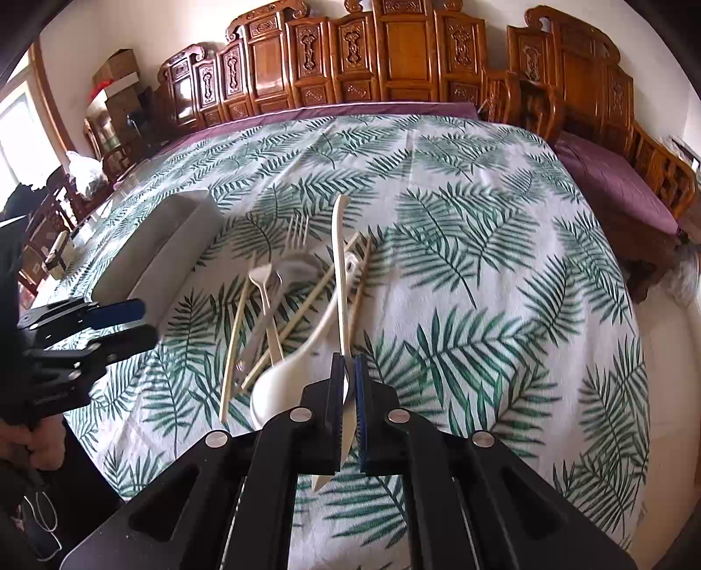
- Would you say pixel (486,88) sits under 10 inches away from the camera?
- No
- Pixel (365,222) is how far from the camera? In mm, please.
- About 299 millimeters from the camera.
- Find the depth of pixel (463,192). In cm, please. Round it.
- The depth is 31 centimeters.
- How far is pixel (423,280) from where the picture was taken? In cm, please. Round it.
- Looks like 24 centimeters.
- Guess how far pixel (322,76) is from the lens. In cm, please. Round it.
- Close to 97 centimeters.
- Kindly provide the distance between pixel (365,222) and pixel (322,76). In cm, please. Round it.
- I get 118 centimeters.
